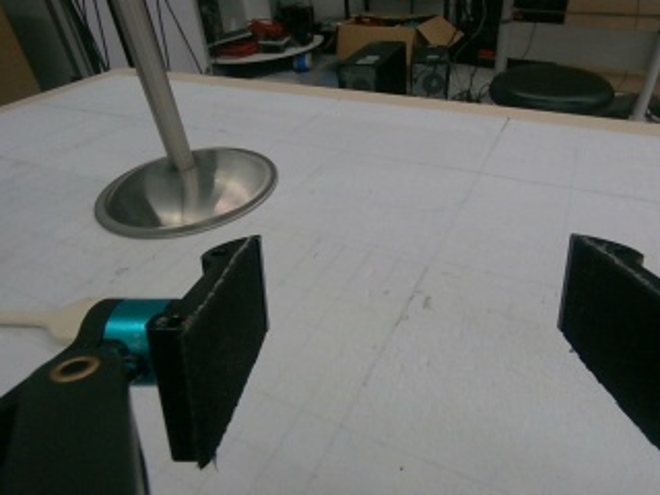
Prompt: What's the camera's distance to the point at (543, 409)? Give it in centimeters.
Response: 19.2 cm.

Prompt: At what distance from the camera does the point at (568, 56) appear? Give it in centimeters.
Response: 173.4 cm.

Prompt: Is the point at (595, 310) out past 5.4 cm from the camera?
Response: Yes.

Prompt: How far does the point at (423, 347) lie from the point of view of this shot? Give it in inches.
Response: 9.0 in.

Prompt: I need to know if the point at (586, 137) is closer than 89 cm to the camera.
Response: Yes.

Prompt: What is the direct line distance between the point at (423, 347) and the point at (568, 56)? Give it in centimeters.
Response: 194.8 cm.

